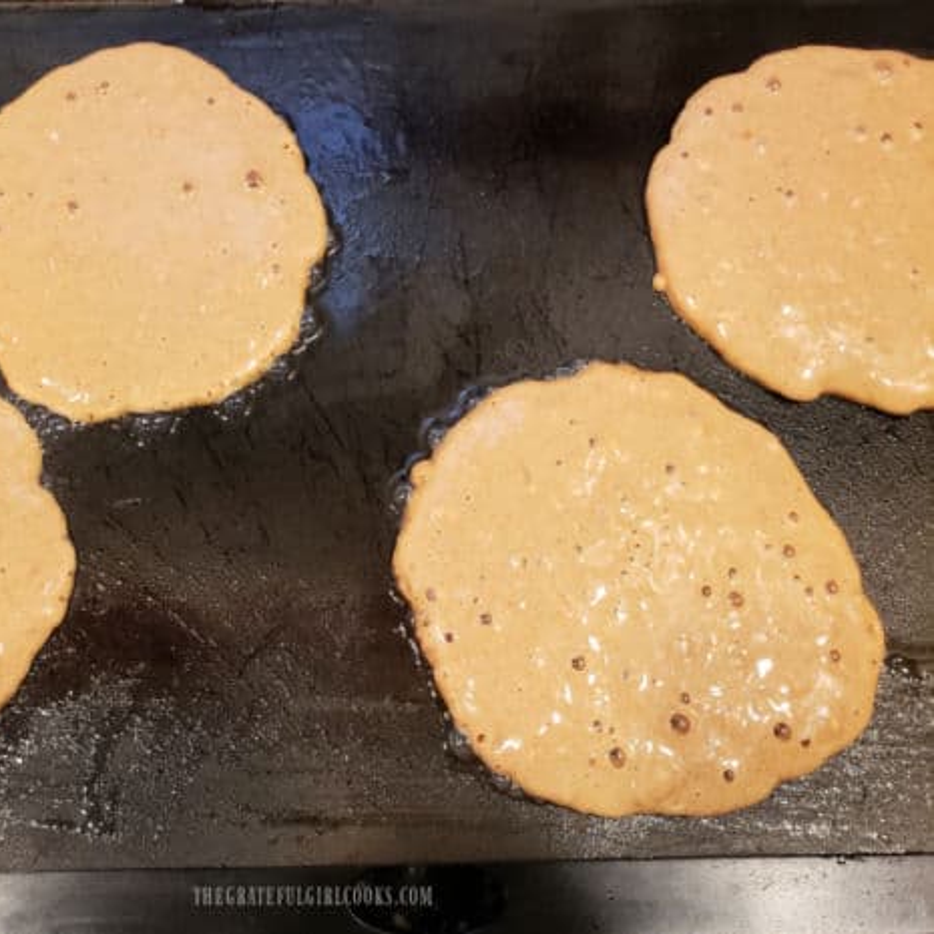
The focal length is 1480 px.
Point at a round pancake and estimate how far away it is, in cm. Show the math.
Location: (635, 597)
Endpoints: (434, 452), (844, 746)
Apparent span = sqrt((844 - 434)^2 + (746 - 452)^2) = 505 px
Real span: about 12.3 cm
Depth = focal length * real span / apparent span = 1480 * 12.3 / 505 = 36.0 cm
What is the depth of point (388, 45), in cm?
41.7
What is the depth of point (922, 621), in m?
0.364
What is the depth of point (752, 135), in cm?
40.4
